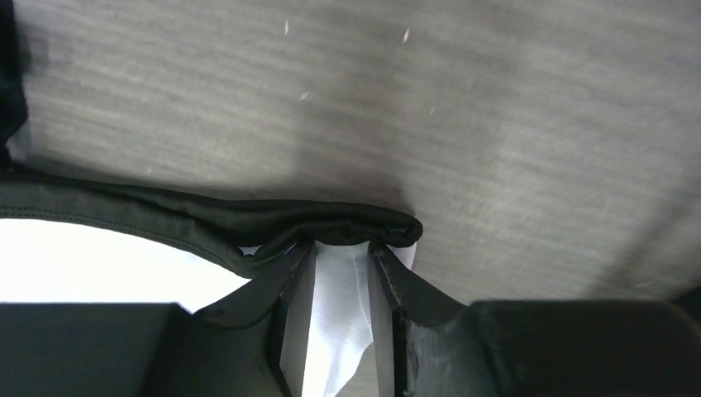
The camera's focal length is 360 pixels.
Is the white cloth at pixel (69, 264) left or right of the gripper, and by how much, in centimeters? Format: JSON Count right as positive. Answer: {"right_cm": -13.4}
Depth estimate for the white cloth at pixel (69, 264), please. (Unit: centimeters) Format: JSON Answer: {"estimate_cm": 17.5}
